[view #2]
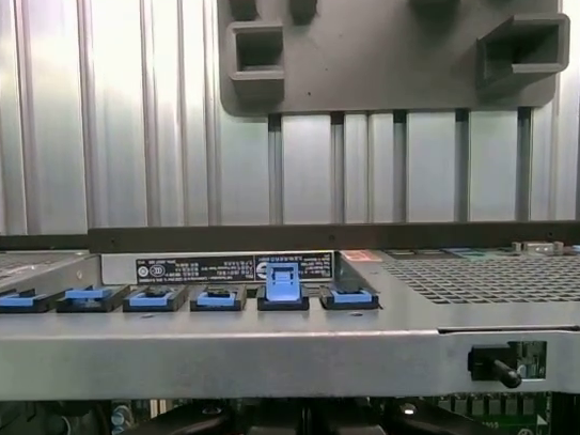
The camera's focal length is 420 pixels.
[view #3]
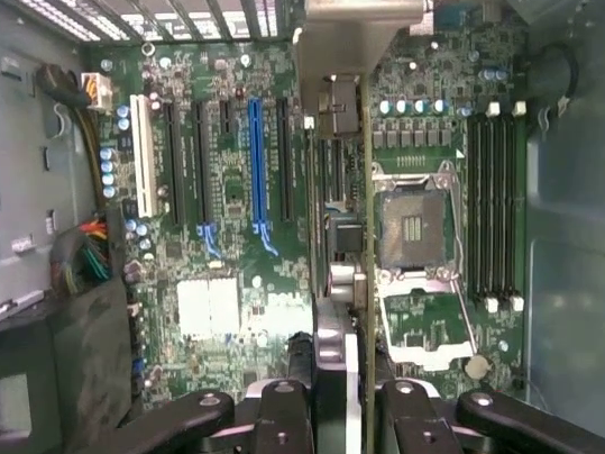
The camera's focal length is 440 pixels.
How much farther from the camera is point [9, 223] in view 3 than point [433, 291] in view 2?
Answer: 3.4 inches.
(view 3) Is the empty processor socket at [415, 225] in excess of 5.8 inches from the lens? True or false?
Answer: True.
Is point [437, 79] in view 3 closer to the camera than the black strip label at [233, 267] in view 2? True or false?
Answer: False.
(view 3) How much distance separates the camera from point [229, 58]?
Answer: 12.6 inches.
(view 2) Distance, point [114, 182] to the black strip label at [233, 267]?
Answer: 3.8 inches.
